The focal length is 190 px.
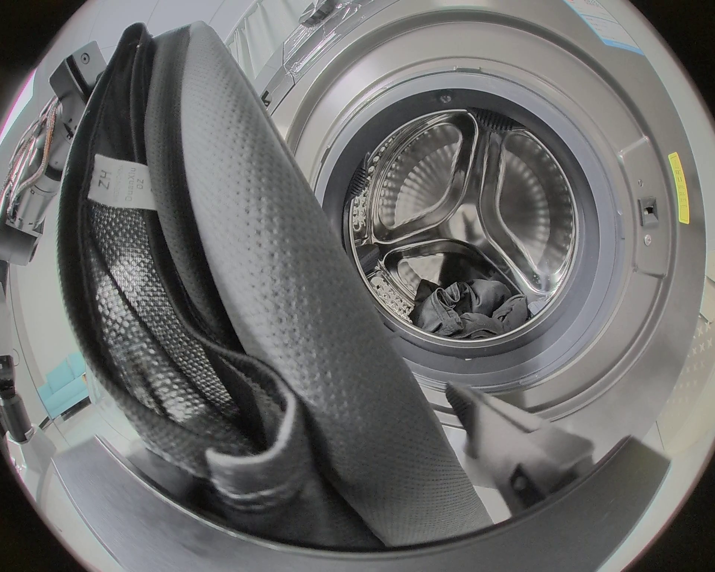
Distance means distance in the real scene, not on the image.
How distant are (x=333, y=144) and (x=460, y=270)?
36.7 cm

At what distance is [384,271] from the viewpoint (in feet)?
1.753

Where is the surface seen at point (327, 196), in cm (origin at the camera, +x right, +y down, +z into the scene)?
(-3.7, -10.8, 21.8)

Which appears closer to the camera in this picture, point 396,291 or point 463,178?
point 463,178

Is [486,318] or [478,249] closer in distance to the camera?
[486,318]

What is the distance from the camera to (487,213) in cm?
33.2

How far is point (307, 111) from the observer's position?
0.591 ft

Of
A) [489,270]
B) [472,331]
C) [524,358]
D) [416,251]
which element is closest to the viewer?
[524,358]

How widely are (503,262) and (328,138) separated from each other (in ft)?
1.282

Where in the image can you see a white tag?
[120, 182]

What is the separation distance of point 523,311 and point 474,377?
0.199 metres

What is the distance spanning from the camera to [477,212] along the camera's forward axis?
13.48 inches

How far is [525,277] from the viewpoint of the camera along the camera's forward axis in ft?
1.081

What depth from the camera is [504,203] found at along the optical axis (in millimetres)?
313

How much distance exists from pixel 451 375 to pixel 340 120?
0.314 metres

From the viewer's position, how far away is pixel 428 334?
0.280 m

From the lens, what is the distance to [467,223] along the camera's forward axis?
0.364 metres

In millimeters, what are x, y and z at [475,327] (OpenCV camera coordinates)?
(178, 64, 262)
